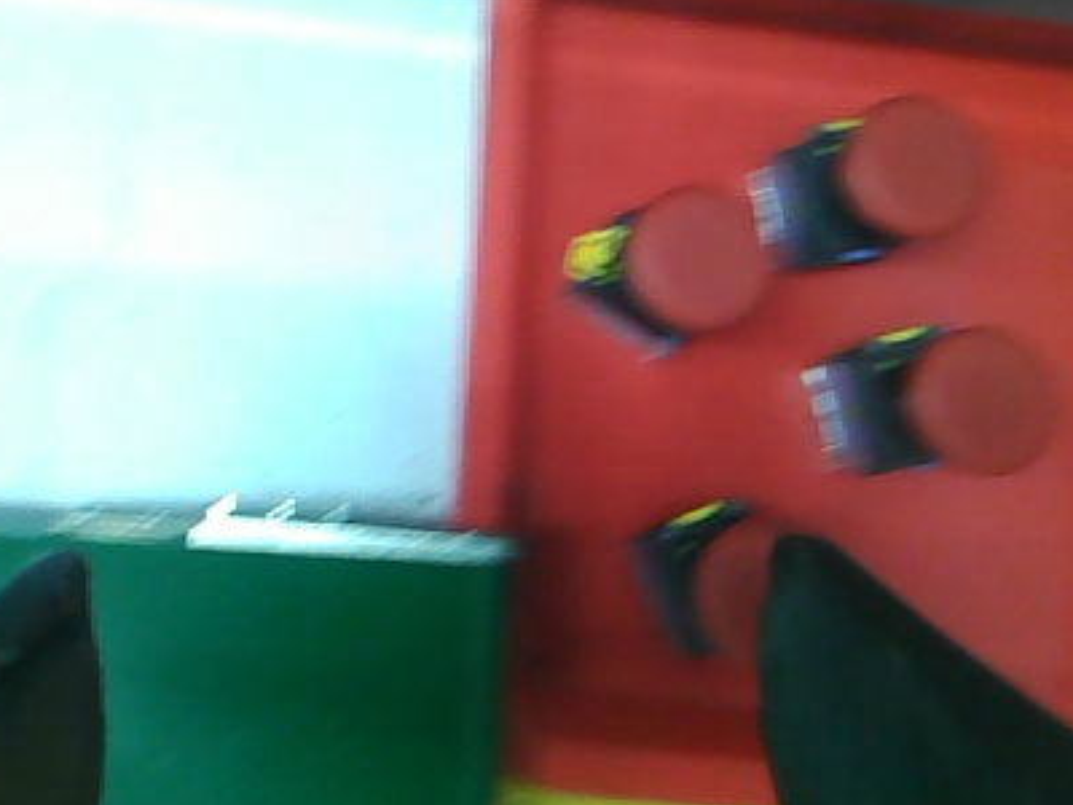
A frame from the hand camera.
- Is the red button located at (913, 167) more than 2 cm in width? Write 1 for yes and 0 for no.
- 1
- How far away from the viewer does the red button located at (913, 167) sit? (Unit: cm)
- 34.1 cm
